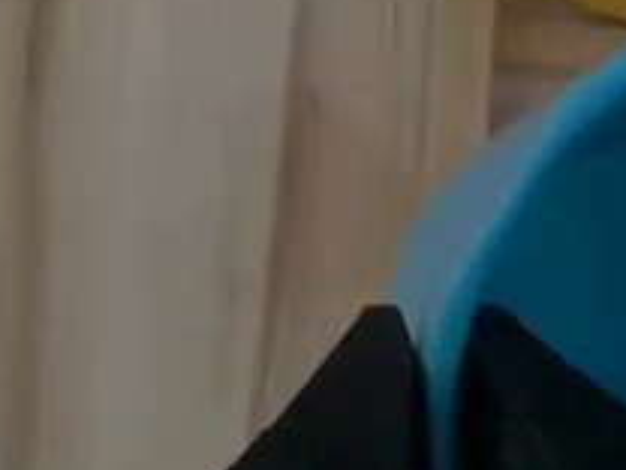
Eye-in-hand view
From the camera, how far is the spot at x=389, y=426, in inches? 3.0 inches
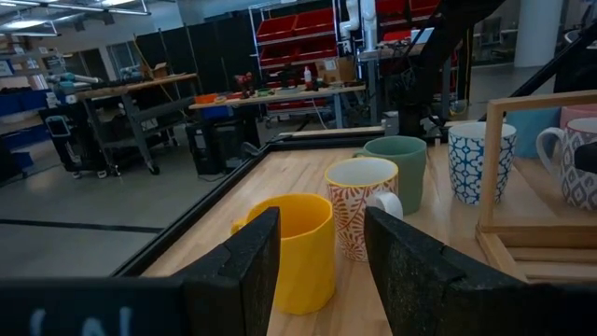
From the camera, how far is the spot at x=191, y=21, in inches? 201.0 inches
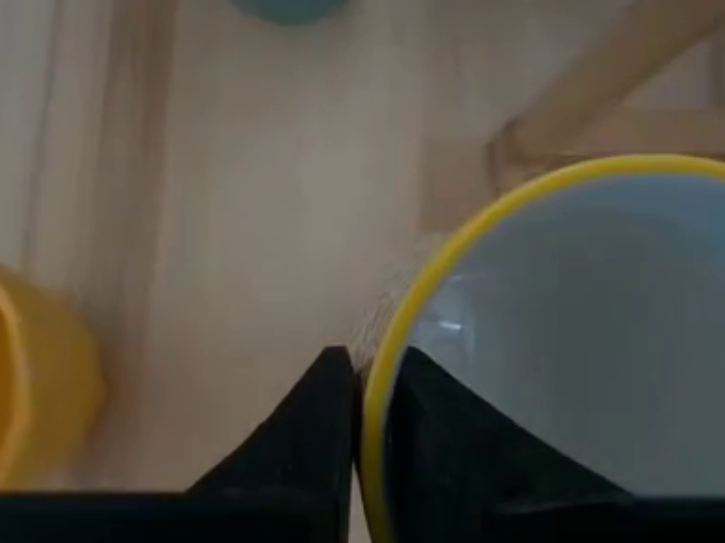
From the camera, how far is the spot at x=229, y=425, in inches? 9.3 inches
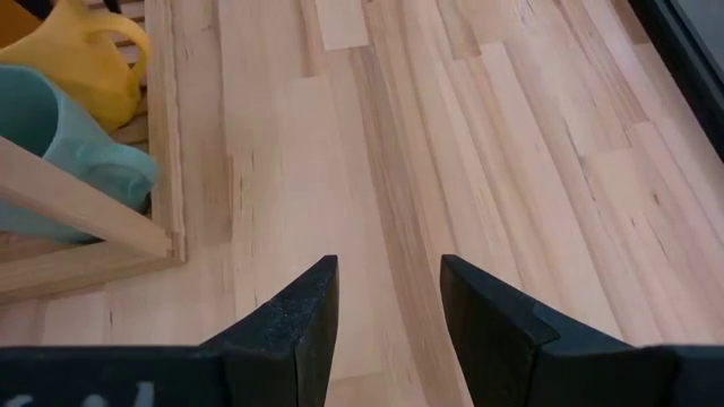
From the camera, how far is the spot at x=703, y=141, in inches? 11.6 inches
